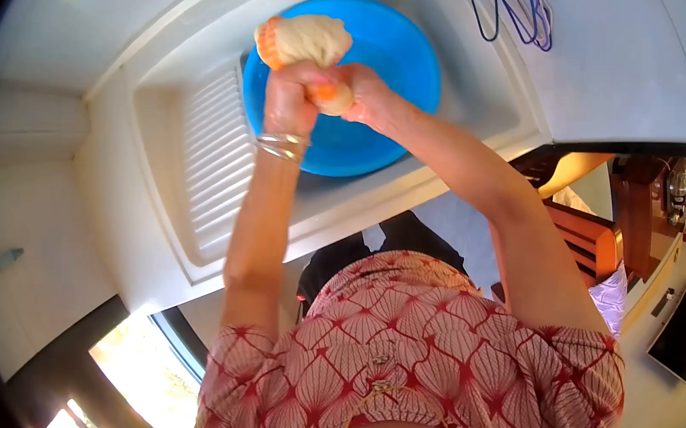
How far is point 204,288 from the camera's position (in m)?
0.445

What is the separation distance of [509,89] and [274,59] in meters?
0.409

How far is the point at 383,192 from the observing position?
1.355 feet

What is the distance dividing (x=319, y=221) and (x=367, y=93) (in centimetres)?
21.4

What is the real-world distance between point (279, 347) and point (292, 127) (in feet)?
0.728

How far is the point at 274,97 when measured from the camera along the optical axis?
247 millimetres

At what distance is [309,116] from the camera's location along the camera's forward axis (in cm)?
28.1

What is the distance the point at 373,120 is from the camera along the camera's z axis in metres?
0.307

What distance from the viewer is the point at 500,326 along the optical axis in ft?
0.555

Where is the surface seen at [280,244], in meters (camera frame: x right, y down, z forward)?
(-0.072, 0.036, 0.298)

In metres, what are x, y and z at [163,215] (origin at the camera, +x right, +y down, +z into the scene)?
(-0.349, 0.008, 0.422)

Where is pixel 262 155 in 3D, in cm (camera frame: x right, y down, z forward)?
(-8.9, -6.2, 27.4)

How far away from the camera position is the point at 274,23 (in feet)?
0.715

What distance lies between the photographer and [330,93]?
271 millimetres

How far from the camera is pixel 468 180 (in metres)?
0.258
